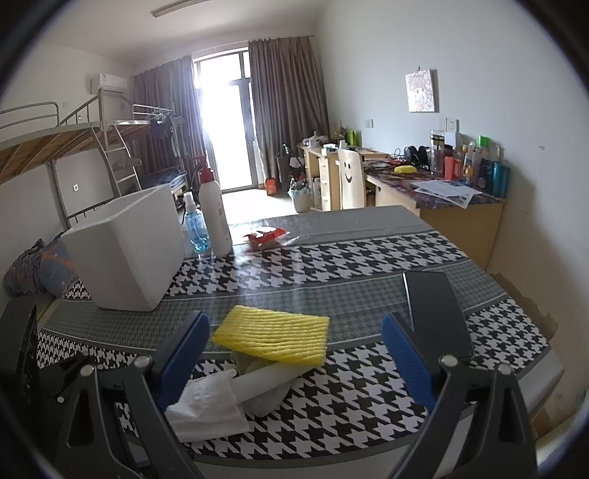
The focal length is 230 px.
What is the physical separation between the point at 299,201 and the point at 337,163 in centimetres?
121.2

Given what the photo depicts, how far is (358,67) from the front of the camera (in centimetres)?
169.3

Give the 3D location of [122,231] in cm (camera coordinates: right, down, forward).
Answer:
(-22.5, -2.7, 23.2)

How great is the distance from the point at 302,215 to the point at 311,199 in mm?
2085

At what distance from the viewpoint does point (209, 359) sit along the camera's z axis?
0.22m

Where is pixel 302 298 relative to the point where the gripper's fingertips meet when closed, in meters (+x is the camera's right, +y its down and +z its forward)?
(0.011, 0.028, 0.175)

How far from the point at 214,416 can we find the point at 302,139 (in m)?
3.76

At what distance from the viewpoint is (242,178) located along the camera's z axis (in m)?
3.73

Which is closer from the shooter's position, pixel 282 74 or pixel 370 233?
pixel 370 233

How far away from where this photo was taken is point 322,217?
0.55 metres

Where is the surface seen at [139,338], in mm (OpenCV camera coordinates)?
(-220, 123, 248)

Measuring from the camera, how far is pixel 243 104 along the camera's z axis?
3.10m

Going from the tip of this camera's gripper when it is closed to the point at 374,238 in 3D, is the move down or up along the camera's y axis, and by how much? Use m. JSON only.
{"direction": "up", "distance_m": 0.063}

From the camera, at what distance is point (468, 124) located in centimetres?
74.1

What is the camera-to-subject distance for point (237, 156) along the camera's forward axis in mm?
3537

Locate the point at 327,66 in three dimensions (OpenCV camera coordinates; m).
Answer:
(0.498, -2.765, 2.512)

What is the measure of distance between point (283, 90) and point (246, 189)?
1.84m

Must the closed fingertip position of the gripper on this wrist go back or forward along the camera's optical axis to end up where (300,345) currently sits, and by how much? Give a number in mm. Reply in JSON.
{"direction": "forward", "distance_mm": 67}

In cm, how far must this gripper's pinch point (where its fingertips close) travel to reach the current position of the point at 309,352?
8.0

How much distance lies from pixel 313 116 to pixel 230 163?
5.258 feet

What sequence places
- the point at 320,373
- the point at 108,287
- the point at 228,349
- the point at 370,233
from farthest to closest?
the point at 370,233
the point at 108,287
the point at 228,349
the point at 320,373

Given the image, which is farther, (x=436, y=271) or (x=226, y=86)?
(x=226, y=86)

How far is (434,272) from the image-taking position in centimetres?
29.5

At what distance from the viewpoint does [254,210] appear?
284.9 cm

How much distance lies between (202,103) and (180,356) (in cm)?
405.9

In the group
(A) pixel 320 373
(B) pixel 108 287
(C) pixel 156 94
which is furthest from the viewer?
(C) pixel 156 94

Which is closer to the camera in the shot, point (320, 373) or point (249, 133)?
point (320, 373)
